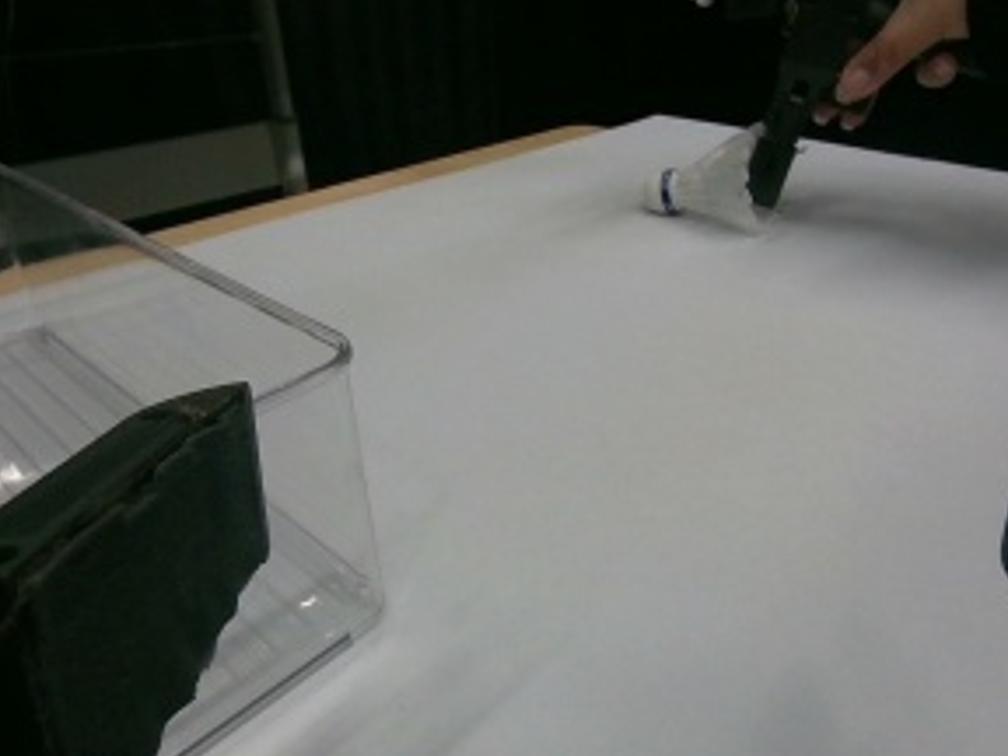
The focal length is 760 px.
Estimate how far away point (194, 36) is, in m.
1.579
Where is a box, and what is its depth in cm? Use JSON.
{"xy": [19, 323], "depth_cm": 34.2}
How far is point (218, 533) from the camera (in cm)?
7.9
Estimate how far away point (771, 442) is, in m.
0.270
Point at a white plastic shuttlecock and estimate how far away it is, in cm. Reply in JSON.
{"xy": [705, 187], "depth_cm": 46.0}
